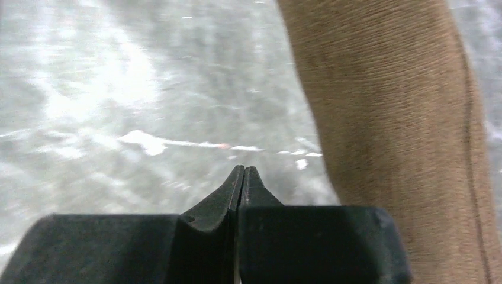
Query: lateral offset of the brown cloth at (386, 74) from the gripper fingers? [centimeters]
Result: right: 5 cm
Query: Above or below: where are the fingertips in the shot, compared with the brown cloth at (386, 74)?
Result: below
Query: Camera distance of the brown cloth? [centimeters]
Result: around 8 cm
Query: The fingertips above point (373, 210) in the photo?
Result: yes
